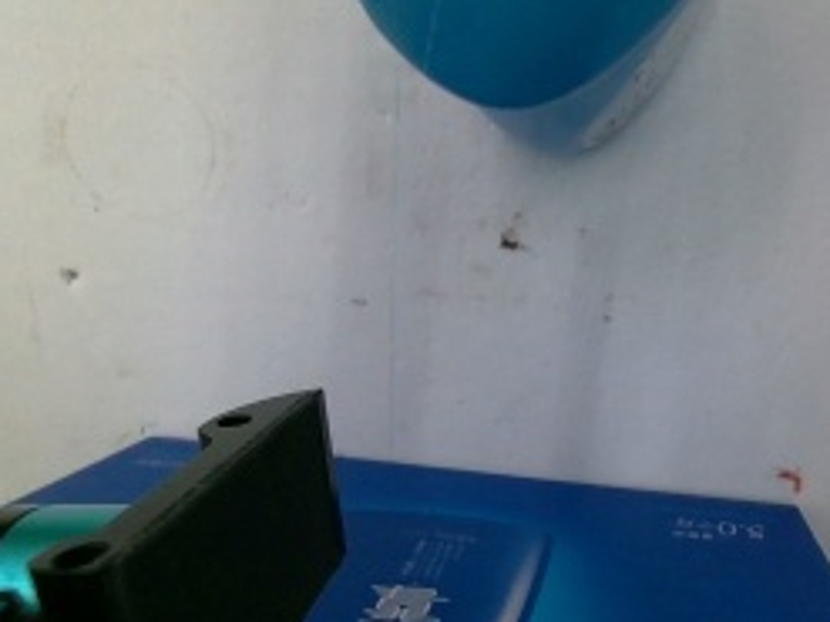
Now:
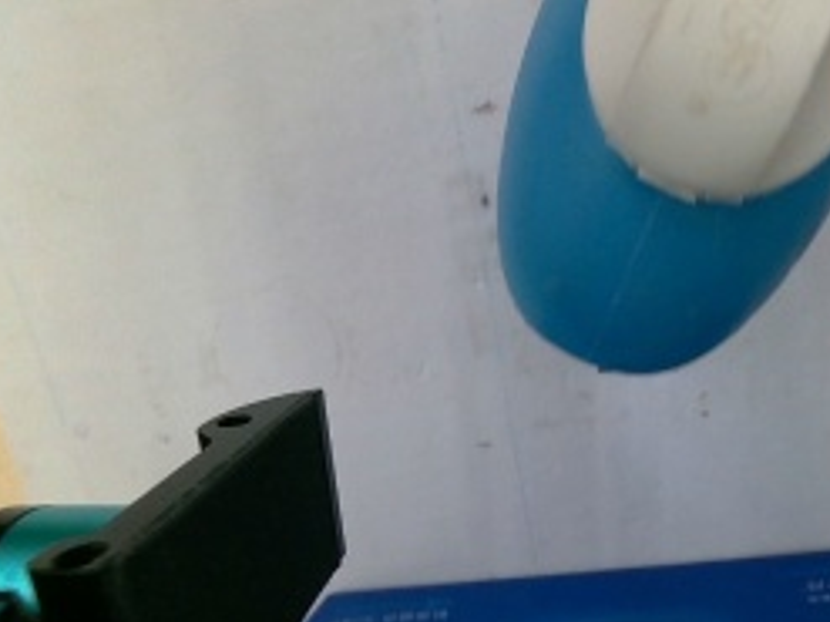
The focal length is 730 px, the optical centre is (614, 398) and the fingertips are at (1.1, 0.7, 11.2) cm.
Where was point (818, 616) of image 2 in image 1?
[679, 551]
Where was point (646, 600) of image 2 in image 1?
[499, 503]
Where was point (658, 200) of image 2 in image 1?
out of view
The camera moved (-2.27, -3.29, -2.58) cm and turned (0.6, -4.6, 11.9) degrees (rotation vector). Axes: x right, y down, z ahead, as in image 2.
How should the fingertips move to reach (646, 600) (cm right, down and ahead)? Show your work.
Match in image 1: (499, 503)
Lens distortion: small
With the camera's turn undone = (499, 503) rotated by (-0.6, 4.6, -11.9) degrees = (583, 525)
Disparity in y = 525 - 600 = -75 px
Pixels from centre = 525 - 398 = 127 px
Depth = (focal length * move down - pixels from centre * move ahead) / disparity = (730 * (-3.29) - 127 * (-2.58)) / (-75) = (-2401.7 - (-327.66)) / (-75) = -2074.04 / (-75) = 27.7 cm
Right of the camera = (x - centre x) * depth / focal length = (646 - 614) * 27.7 / 730 = 1.2 cm
Down from the camera = (y - centre y) * depth / focal length = (600 - 398) * 27.7 / 730 = 7.7 cm
From the fingertips = (right, down, depth) - fingertips = (1.2, 7.7, 27.7) - (1.1, 0.7, 11.2) = (0.1, 7.0, 16.5) cm
Would closing now pinch that exact spot? no
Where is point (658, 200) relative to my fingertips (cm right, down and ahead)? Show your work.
Match in image 1: out of view, so can't triangulate
Depth: about 12.4 cm
Right of the camera = (x - centre x) * depth / focal length = (658 - 614) * 12.4 / 730 = 0.7 cm
Down from the camera = (y - centre y) * depth / focal length = (200 - 398) * 12.4 / 730 = -3.4 cm
From the fingertips = (right, down, depth) - fingertips = (0.7, -3.4, 12.4) - (1.1, 0.7, 11.2) = (-0.4, -4.1, 1.2) cm
Would closing now pinch that exact spot? no
